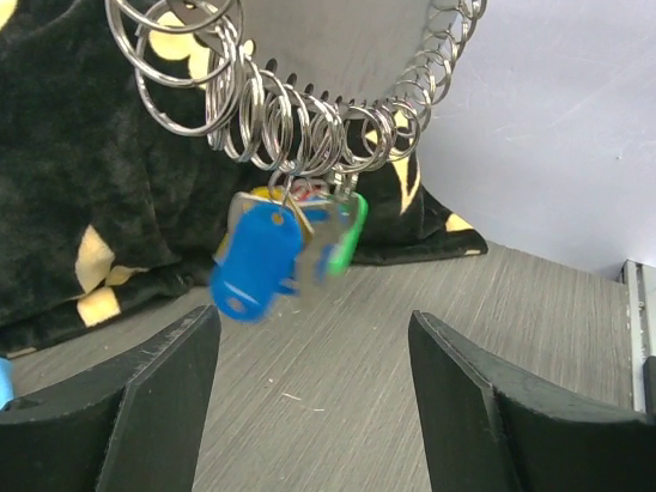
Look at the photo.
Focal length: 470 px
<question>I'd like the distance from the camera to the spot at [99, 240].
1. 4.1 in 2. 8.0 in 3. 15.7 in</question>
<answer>3.</answer>
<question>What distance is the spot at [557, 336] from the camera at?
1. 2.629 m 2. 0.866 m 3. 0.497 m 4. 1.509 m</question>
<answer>3.</answer>
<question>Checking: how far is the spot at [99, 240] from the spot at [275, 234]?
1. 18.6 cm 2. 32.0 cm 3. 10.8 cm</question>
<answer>2.</answer>
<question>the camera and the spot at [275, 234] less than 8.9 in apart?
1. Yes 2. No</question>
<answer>1.</answer>
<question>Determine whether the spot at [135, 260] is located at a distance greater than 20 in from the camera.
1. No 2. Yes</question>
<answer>1.</answer>
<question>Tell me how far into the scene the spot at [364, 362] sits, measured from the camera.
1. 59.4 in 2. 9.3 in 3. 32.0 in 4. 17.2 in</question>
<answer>4.</answer>
